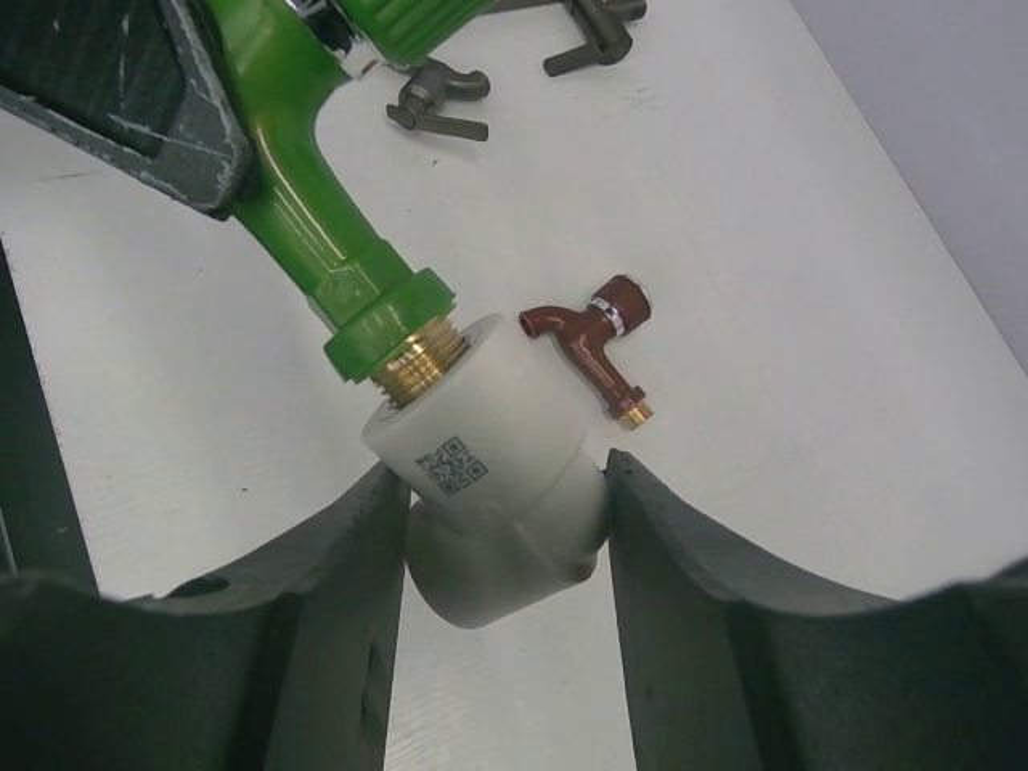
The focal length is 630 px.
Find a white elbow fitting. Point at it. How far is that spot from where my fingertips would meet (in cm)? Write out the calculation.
Where the fingertips would meet: at (509, 467), depth ~ 14.9 cm
White elbow fitting: at (508, 526), depth ~ 12.1 cm
Ahead = object depth - fingertip depth = 12.1 - 14.9 = -2.8 cm
Right of the fingertips ~ 0.0 cm
Down from the fingertips ~ 0.8 cm
Distance = sqrt(ahead**2 + right**2 + down**2) = sqrt((-2.8)**2 + 0.0**2 + 0.8**2) = 2.9 cm
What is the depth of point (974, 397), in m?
0.515
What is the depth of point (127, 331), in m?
0.363
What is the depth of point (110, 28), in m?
0.095
